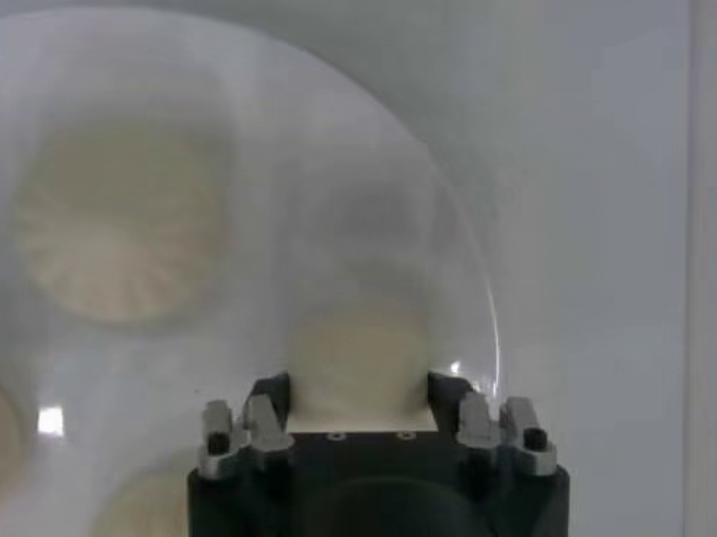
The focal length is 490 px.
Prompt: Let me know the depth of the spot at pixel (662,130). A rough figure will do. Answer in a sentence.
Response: It's about 30 centimetres away.

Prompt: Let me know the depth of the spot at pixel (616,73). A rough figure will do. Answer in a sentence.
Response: It's about 29 centimetres away.

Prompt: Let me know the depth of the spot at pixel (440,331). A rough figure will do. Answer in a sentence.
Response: It's about 25 centimetres away.

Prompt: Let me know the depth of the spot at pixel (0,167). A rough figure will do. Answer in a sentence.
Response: It's about 18 centimetres away.

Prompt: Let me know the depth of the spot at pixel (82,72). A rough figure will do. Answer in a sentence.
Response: It's about 19 centimetres away.

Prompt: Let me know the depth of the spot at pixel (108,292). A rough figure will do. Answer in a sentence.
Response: It's about 20 centimetres away.

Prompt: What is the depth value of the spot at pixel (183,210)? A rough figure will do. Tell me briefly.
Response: 21 centimetres, roughly.

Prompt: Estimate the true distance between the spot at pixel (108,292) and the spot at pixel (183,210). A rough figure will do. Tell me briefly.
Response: About 5 centimetres apart.

